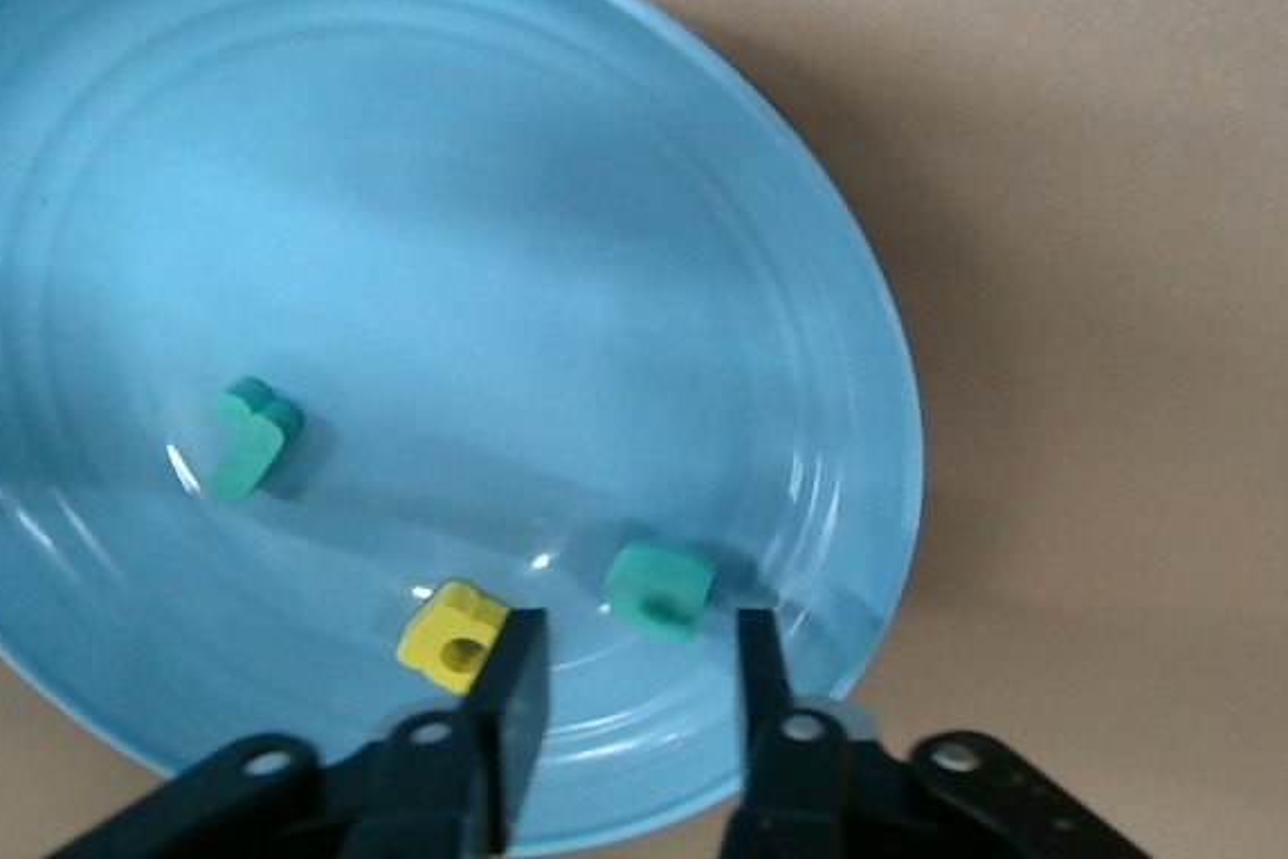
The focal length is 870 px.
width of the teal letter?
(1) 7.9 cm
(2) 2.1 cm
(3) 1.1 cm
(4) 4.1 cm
(2)
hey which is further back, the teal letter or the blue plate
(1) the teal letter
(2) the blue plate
(1)
